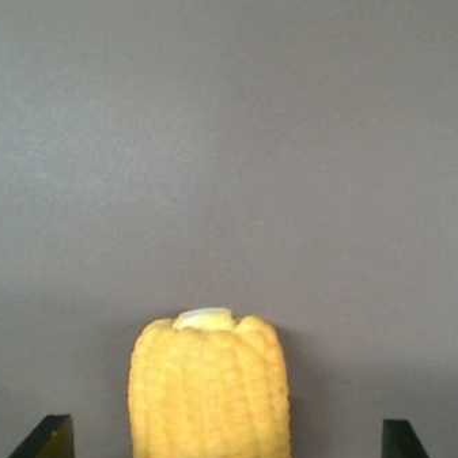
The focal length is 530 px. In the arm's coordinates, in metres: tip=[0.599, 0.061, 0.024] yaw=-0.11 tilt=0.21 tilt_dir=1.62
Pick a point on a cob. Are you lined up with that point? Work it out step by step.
Cob: at (209, 435)
Where the gripper would land: (232, 431)
Error right in the picture ≈ -0.005 m
Error up in the picture ≈ 0.002 m
Picture right, in the arm's axes = (cos(yaw), sin(yaw)) = (cos(-0.11), sin(-0.11)) = (0.994, -0.110)
Picture up, in the arm's axes = (-sin(yaw), cos(yaw)) = (0.110, 0.994)
Move = error right × picture right + error up × picture up = -0.005 × (0.994, -0.110) + 0.002 × (0.110, 0.994) = (-0.005, 0.003) m
New position = tip + move = (0.599, 0.061) + (-0.005, 0.003) = (0.594, 0.064) m
Length of the move = √((-0.005)² + 0.003²) = 0.006 m
Lined up (within 0.02 m)? 0.006 < 0.02, so yes
